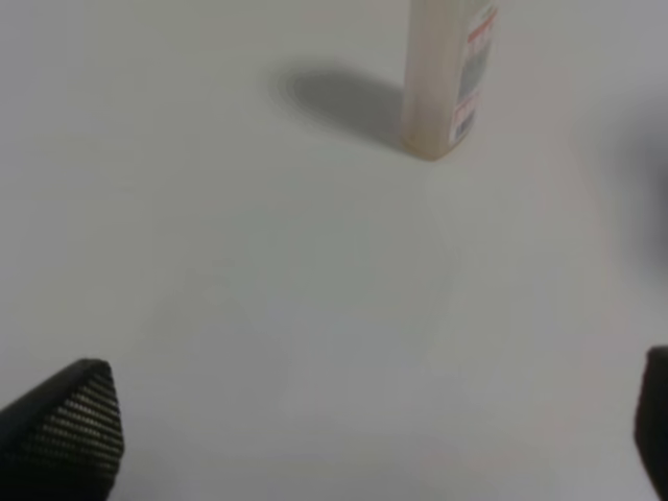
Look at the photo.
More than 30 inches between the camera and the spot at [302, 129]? No
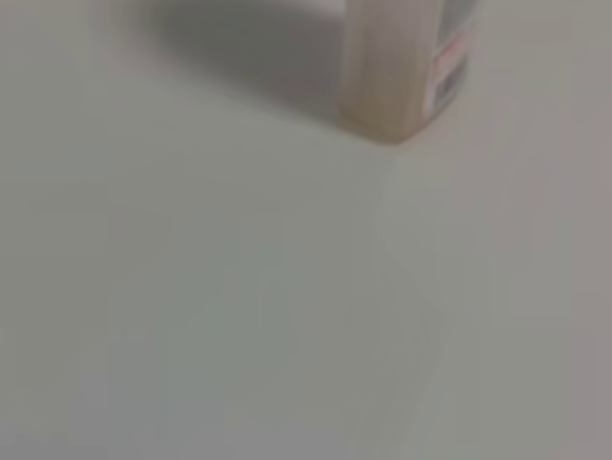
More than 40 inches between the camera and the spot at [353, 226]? No
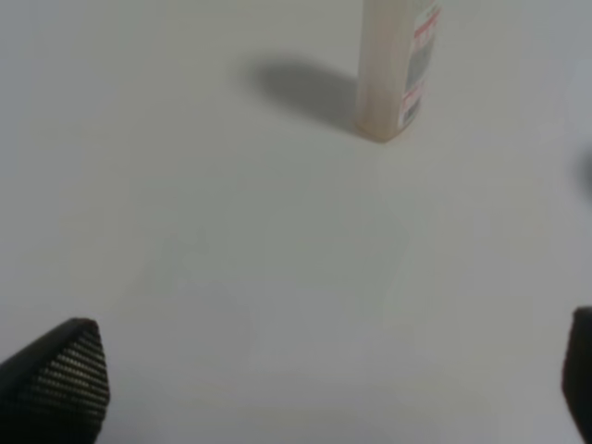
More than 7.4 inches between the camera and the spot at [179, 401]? Yes
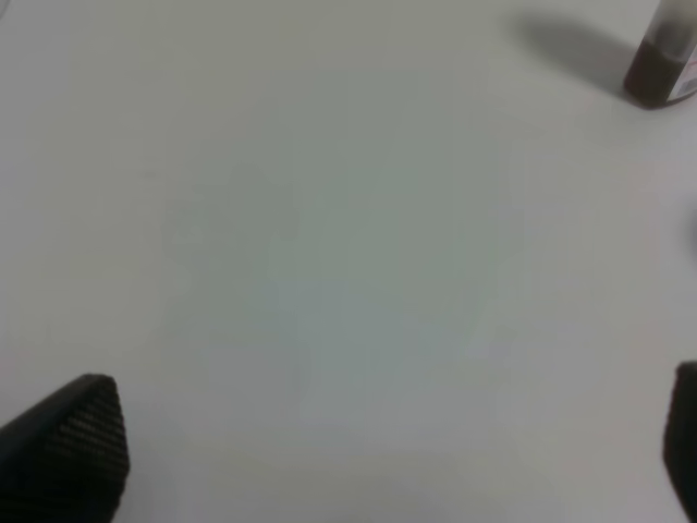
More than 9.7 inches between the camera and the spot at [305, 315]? Yes
